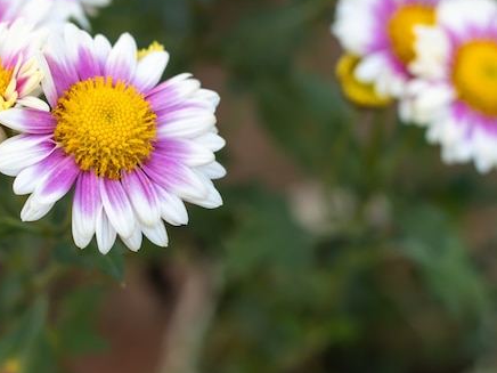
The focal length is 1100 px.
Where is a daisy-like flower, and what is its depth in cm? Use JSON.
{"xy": [112, 142], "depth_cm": 21.1}
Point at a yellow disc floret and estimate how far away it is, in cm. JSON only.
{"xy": [105, 126], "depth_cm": 21.1}
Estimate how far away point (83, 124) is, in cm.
21.2
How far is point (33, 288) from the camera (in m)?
0.272
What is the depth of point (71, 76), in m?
0.218
